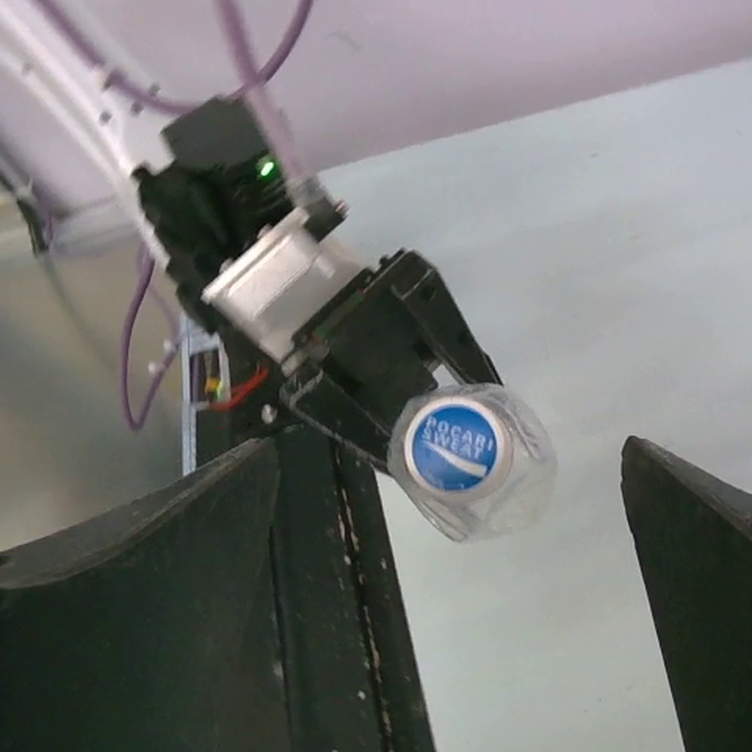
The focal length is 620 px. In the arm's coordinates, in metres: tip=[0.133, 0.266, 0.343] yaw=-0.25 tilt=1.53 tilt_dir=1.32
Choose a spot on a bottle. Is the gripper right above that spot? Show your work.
Bottle: pixel (470, 450)
Where the gripper would land: (463, 515)
Gap right in the image: about 0.005 m
Gap up in the image: about 0.015 m
Image right, in the arm's axes = (cos(yaw), sin(yaw)) = (cos(-0.25), sin(-0.25)) = (0.969, -0.247)
Image up, in the arm's axes = (-sin(yaw), cos(yaw)) = (0.247, 0.969)
Move = gap right * image right + gap up * image up = 0.005 * (0.969, -0.247) + 0.015 * (0.247, 0.969) = (0.009, 0.013) m
Goal = tip + move = (0.133, 0.266) + (0.009, 0.013) = (0.142, 0.279) m
Distance to move = sqrt(0.009^2 + 0.013^2) = 0.016 m
Lined up (within 0.02 m)? 0.016 < 0.02, so yes
